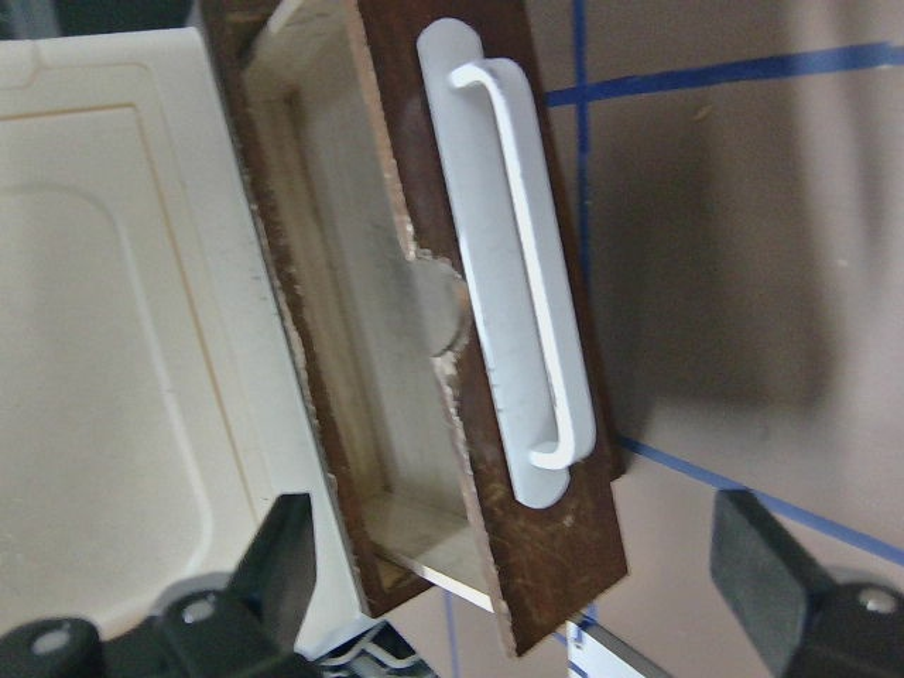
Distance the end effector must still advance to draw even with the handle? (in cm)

11.0

